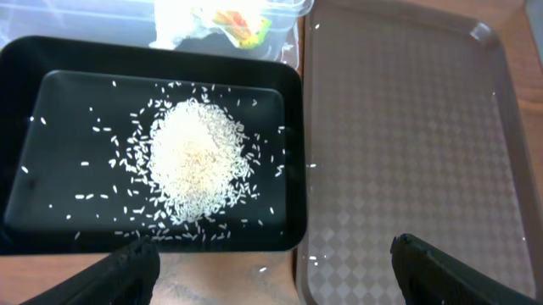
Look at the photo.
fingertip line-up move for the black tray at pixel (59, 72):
left by 21.8 cm, up by 2.4 cm
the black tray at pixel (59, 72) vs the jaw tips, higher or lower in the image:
higher
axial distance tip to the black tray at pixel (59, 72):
21.4 cm
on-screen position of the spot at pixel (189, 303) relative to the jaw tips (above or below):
below
